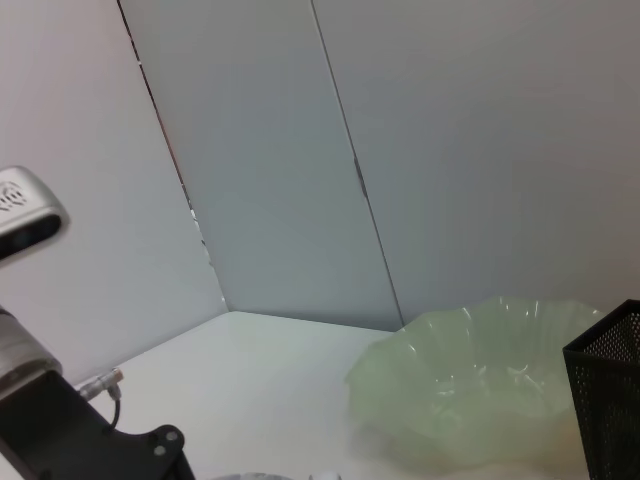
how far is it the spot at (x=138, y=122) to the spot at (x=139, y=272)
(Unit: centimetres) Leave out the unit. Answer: 23.3
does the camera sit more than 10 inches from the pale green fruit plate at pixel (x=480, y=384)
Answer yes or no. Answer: Yes
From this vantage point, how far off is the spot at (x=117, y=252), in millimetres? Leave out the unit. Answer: 927
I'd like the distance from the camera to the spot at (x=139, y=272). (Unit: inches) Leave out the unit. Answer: 37.4
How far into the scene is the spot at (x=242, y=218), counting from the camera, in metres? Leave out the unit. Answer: 0.910
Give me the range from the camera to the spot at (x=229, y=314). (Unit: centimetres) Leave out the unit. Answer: 101.9
